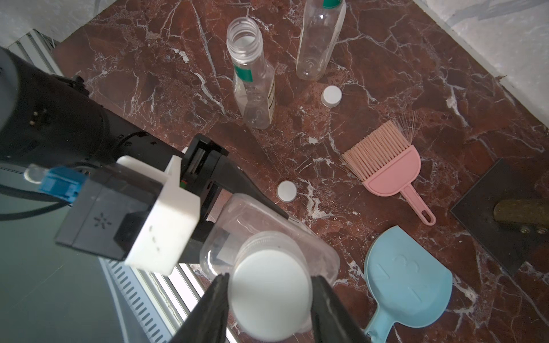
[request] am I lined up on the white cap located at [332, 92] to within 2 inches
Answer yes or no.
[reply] no
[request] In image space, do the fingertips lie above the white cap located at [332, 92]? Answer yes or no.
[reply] No.
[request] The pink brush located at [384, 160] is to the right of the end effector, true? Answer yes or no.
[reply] yes
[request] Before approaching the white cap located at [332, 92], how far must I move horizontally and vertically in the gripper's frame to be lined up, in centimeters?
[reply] The alignment correction needed for the white cap located at [332, 92] in the tool frame is 12.9 centimeters right and 5.0 centimeters up.
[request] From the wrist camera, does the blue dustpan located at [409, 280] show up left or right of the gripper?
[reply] The answer is right.
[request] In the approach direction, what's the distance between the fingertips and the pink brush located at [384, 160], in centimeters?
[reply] That'd be 29.0 centimeters.
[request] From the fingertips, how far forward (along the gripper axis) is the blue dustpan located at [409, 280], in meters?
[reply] Estimated 0.175 meters.
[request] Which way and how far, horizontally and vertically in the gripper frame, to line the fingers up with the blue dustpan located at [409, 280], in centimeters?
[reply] Move the gripper 25.8 centimeters right and 23.6 centimeters down.
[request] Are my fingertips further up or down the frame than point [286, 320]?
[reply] The fingertips are further up in the frame.
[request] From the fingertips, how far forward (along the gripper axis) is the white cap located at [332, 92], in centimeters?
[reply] I'd say 36.5 centimeters.
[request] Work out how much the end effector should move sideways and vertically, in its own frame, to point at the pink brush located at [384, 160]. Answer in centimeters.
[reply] The sideways and vertical offset from the gripper's axis to the pink brush located at [384, 160] is 22.5 centimeters right and 6.0 centimeters down.
